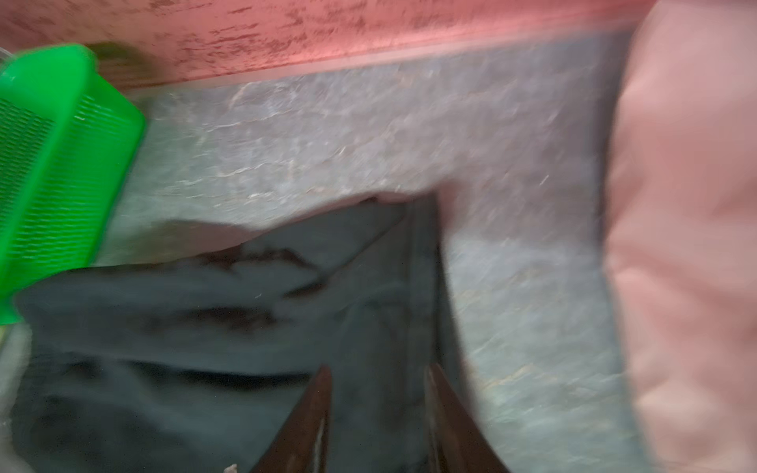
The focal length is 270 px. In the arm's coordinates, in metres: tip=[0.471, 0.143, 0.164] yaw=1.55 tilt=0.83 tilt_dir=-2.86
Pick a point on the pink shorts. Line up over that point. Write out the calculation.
Pink shorts: at (688, 245)
Going straight down, the gripper lands at: (420, 348)
Offset right in the picture: about 0.182 m
Offset up in the picture: about 0.063 m
Picture right, in the arm's axes = (cos(yaw), sin(yaw)) = (cos(1.55), sin(1.55)) = (0.021, 1.000)
Picture up, in the arm's axes = (-sin(yaw), cos(yaw)) = (-1.000, 0.021)
Move = offset right * picture right + offset up * picture up = 0.182 * (0.021, 1.000) + 0.063 * (-1.000, 0.021) = (-0.059, 0.183) m
New position = tip + move = (0.471, 0.143) + (-0.059, 0.183) = (0.412, 0.326) m
Length of the move = sqrt((-0.059)^2 + 0.183^2) = 0.192 m
Lined up already (within 0.02 m)? 0.192 >= 0.02, so no
